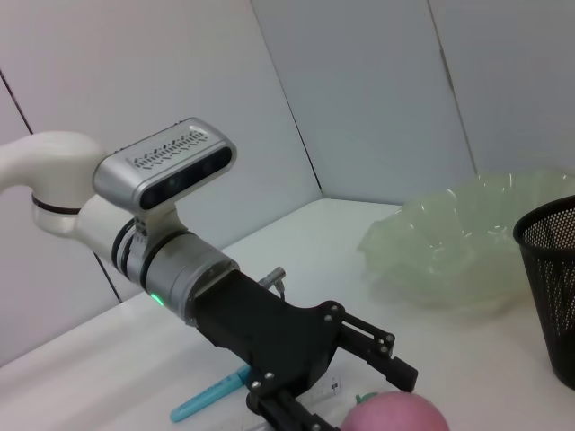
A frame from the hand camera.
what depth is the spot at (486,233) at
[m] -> about 0.596 m
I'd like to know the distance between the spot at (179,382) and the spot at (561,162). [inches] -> about 17.3 in
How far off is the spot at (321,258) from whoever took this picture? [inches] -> about 28.7 in
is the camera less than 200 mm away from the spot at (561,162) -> no
